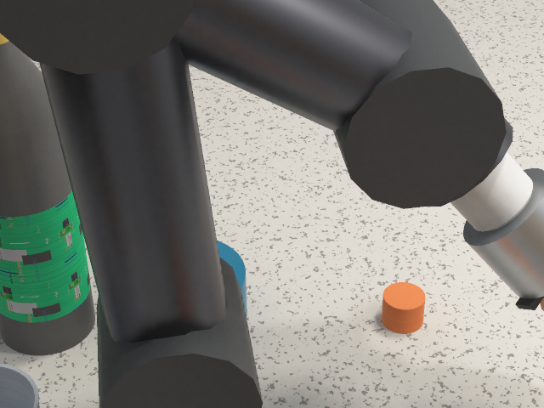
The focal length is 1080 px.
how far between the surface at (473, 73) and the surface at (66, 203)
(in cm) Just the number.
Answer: 37.5
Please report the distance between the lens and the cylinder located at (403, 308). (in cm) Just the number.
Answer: 96.5
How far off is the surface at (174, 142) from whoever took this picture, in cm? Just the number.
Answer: 63.2
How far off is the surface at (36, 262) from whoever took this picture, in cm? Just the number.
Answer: 90.6
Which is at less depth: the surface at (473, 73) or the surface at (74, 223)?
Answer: surface at (473, 73)
